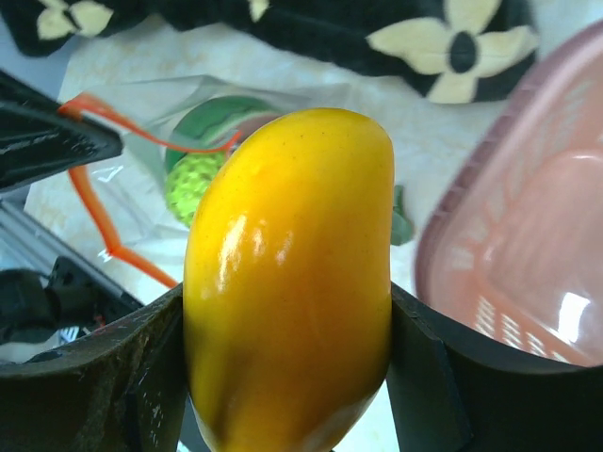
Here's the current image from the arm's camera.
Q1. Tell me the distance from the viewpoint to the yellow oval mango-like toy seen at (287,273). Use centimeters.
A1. 9.2 cm.

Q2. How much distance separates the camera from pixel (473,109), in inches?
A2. 13.7 in.

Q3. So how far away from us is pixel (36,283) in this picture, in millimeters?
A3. 469 mm.

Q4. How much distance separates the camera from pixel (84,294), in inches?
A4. 21.0 in.

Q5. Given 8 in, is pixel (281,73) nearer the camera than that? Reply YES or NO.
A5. NO.

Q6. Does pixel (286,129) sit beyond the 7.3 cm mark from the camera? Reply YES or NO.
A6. YES.

